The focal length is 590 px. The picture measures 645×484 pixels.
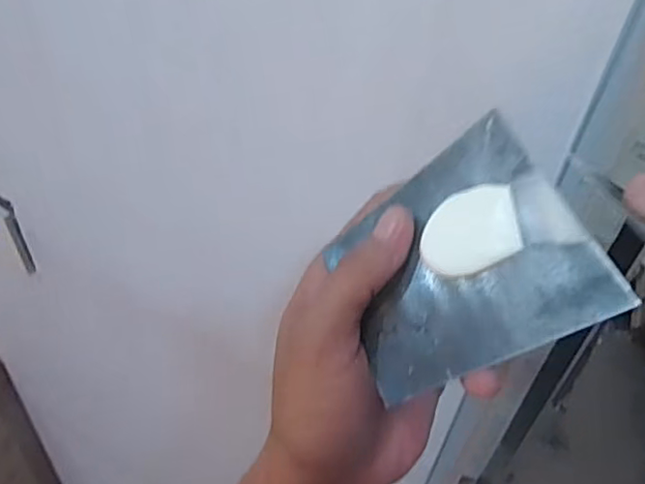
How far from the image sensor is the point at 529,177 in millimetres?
236

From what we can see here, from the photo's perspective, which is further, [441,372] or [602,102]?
[602,102]

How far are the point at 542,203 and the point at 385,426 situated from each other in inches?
4.60

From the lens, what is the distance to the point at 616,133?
375 millimetres

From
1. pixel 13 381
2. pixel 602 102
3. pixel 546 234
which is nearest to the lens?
pixel 546 234

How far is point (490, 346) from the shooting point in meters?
0.225

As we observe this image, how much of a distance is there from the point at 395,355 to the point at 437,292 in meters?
0.031

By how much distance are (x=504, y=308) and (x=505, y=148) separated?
0.067 metres

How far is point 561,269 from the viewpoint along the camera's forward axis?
0.219 meters

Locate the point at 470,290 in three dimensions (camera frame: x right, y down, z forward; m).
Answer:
(0.059, 0.019, 0.235)

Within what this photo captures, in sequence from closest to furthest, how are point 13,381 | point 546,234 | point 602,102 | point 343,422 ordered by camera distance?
1. point 546,234
2. point 343,422
3. point 602,102
4. point 13,381

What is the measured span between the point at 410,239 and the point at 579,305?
0.071 m

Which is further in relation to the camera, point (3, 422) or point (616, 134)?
point (3, 422)

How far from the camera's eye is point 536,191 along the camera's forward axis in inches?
9.14

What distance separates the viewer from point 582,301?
211 mm

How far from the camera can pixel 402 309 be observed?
0.250 meters

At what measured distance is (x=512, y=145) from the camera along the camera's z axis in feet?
0.801

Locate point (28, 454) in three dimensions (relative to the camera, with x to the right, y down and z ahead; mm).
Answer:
(-696, 503, 1366)

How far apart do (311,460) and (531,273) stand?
12.0cm

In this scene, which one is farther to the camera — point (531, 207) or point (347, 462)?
point (347, 462)

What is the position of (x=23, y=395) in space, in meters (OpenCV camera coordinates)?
(-0.651, 0.334, 1.255)

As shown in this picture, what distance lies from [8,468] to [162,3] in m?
1.102

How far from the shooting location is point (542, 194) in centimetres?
23.1
